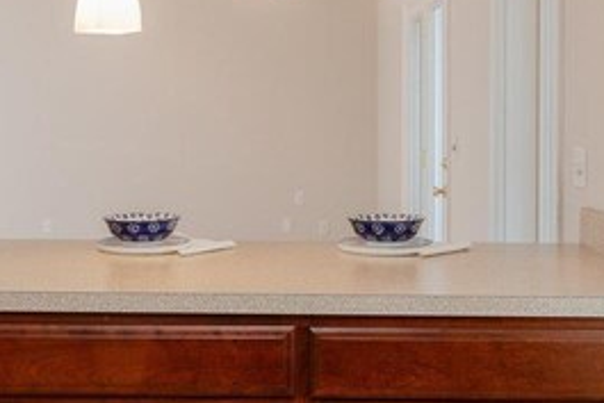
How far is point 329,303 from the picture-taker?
1869 millimetres

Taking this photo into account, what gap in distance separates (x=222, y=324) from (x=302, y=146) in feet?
21.6

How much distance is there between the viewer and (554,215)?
126 inches

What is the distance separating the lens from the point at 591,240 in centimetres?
247

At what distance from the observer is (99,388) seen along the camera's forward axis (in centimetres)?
193

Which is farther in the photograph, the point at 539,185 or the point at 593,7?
the point at 539,185

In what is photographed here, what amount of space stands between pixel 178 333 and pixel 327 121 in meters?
6.61

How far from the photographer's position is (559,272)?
2108mm

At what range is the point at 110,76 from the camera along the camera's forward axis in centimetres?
825

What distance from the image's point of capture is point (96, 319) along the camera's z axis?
6.28ft

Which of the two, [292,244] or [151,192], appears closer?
[292,244]

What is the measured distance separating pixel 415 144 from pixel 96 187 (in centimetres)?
291

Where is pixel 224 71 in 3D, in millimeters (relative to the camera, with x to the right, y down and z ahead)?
(-672, -1130, 8330)

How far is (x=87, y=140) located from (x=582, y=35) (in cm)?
628

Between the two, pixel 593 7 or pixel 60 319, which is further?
pixel 593 7

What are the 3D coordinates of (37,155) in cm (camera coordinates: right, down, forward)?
(-225, -39, 825)

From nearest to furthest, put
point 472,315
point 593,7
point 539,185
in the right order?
1. point 472,315
2. point 593,7
3. point 539,185

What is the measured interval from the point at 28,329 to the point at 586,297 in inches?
42.5

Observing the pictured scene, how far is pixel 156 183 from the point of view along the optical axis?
8.37 meters

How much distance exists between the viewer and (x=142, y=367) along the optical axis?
1.92 meters

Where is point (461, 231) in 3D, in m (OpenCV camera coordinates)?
(0.72, 0.13, 4.39)

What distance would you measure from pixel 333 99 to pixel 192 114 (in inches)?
48.7

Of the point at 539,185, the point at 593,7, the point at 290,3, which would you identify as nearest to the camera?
the point at 593,7
